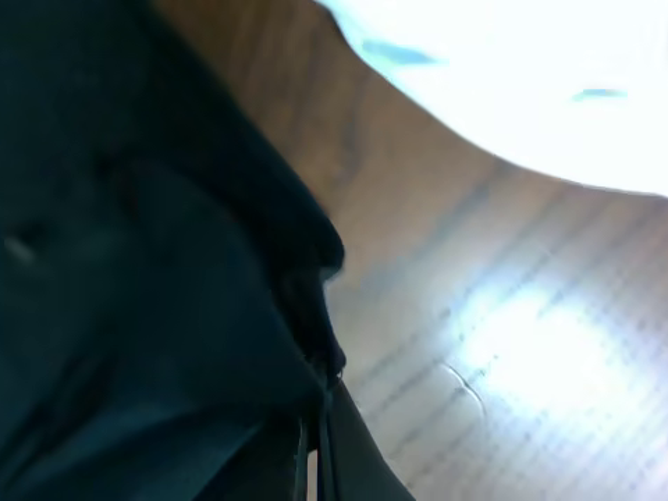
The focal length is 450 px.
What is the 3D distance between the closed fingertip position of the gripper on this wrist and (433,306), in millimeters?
90

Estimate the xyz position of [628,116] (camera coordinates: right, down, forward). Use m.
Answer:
(0.095, -0.044, 0.150)

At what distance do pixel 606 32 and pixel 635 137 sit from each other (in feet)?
0.11

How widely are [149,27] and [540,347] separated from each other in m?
0.18

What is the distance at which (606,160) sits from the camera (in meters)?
0.15

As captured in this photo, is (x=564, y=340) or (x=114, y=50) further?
(x=564, y=340)

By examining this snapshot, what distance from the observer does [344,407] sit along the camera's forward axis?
0.08 metres

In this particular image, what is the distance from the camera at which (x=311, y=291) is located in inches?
6.81

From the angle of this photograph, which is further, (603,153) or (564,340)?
(564,340)

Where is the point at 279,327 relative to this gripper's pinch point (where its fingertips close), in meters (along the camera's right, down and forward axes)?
(-0.017, -0.004, 0.080)

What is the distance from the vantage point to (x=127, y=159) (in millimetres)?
163

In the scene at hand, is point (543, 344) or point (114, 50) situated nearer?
point (114, 50)

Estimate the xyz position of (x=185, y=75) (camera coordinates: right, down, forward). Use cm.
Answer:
(-5.1, -6.1, 15.3)

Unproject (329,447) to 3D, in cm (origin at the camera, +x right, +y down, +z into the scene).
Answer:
(-0.1, 2.9, 6.6)

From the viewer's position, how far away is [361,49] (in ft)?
0.49

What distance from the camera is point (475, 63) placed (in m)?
0.15

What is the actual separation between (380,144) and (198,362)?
113 millimetres

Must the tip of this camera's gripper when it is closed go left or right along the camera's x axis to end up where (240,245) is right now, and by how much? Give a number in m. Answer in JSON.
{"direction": "left", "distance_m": 0.031}

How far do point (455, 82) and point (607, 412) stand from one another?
5.54 inches

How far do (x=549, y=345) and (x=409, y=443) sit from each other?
0.07 metres

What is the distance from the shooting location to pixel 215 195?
0.543 feet

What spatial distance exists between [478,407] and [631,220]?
8.9 cm

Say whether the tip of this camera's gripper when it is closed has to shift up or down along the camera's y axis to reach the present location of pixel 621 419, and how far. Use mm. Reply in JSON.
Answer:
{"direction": "down", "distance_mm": 32}

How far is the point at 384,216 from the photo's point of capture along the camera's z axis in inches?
6.49

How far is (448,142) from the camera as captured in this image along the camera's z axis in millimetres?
157
